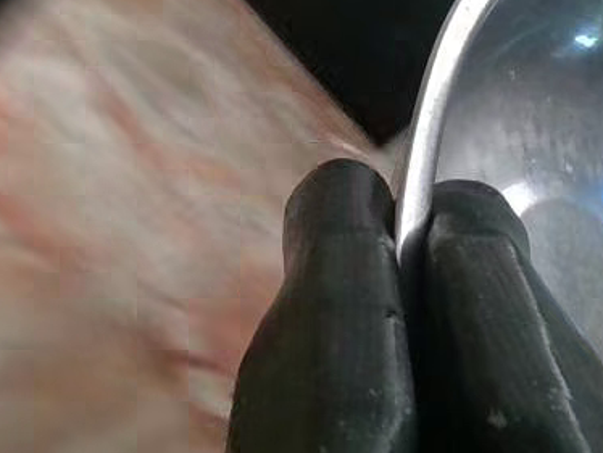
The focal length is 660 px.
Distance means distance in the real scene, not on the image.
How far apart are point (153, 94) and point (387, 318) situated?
450 mm

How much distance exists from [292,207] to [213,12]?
0.75 m

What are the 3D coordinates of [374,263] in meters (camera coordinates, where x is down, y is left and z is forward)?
(0.004, -0.008, 0.072)

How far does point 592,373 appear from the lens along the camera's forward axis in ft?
0.20

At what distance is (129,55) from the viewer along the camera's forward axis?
49.3 cm

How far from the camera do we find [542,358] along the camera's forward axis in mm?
61

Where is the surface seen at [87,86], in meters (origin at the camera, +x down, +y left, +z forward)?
(-0.086, 0.131, 0.408)

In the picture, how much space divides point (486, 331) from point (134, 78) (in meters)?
0.45

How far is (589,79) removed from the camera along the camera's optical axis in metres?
0.18

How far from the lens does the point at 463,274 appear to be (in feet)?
0.23

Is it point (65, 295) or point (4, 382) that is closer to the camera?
point (4, 382)

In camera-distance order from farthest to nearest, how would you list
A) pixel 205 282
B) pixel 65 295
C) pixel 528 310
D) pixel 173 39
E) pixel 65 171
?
pixel 173 39 > pixel 205 282 > pixel 65 171 > pixel 65 295 > pixel 528 310

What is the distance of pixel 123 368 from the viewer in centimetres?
28.4

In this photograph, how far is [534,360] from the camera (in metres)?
0.06

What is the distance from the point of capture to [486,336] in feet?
0.20

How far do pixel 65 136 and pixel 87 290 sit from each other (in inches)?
3.96

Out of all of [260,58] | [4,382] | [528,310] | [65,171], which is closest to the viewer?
[528,310]

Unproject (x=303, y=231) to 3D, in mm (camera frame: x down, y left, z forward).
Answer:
(1, 0, 82)

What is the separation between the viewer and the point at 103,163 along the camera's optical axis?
0.37m

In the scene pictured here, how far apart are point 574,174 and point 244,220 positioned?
33.2cm

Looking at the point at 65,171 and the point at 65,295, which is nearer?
the point at 65,295

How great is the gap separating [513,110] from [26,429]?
7.34 inches

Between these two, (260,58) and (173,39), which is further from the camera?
(260,58)
